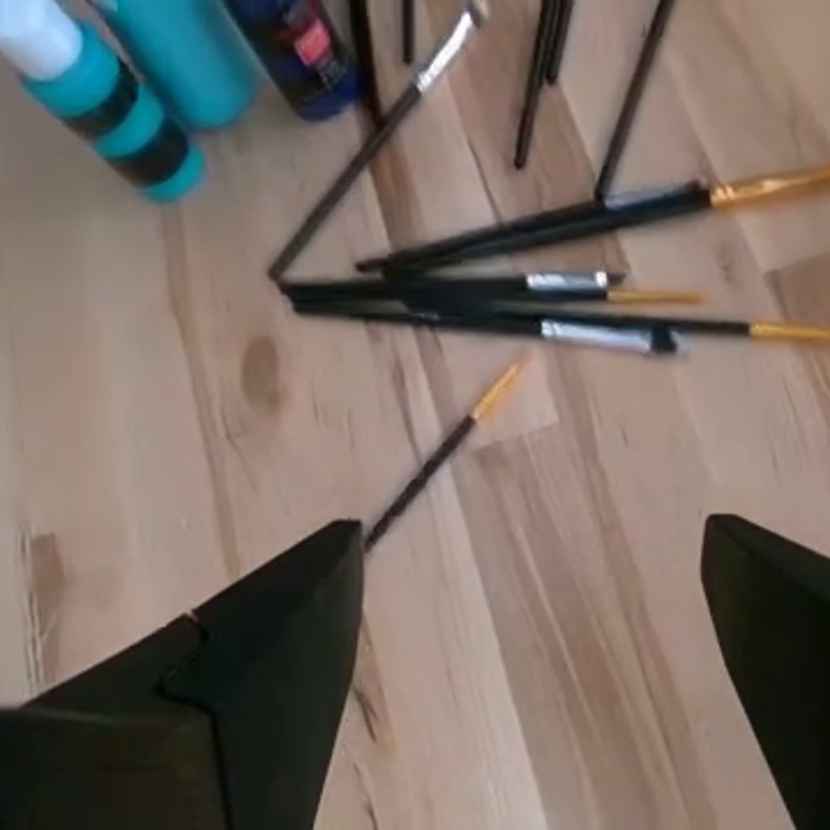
If the teal bottle at pixel (180, 38) and the white cap at pixel (33, 49) were accidentally swapped, on which side of the teal bottle at pixel (180, 38) would the white cap at pixel (33, 49) then be, left or right? Right
Which direction, left or right, would a camera pan that heads away from the white cap at pixel (33, 49)? Right
Which side should I shove the teal bottle at pixel (180, 38) from, left or right, so it slides out of the frame across the closer side edge? Right
